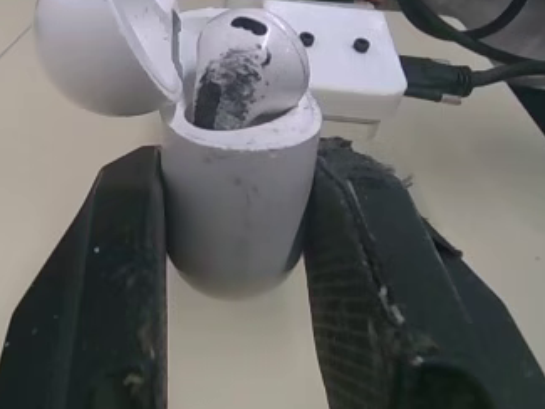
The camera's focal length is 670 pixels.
**Looking through the camera, which side of the lid does the earbud seen at (252, 79) sit on, right or left? Answer in JSON.**
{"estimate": "right"}

**After a horizontal mirror of the image, is the earbud seen at (252, 79) found to the right or left of the lid? Answer in JSON.**
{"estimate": "left"}

